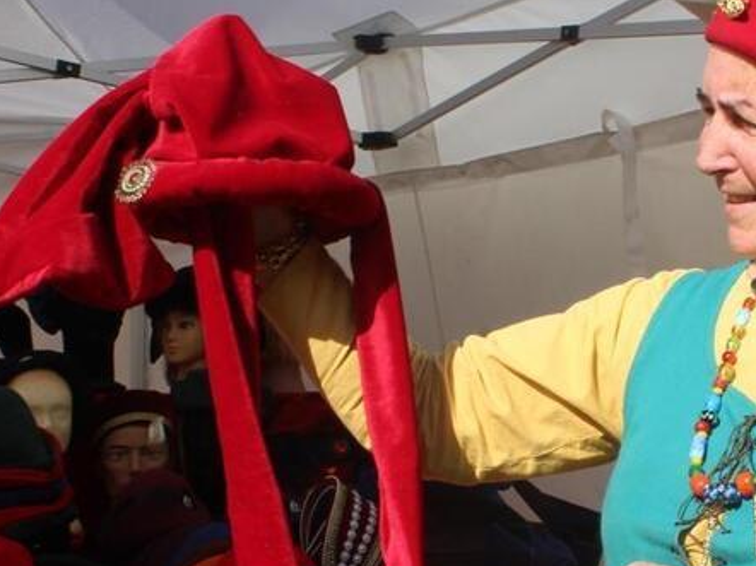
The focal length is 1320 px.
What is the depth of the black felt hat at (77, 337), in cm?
366.2
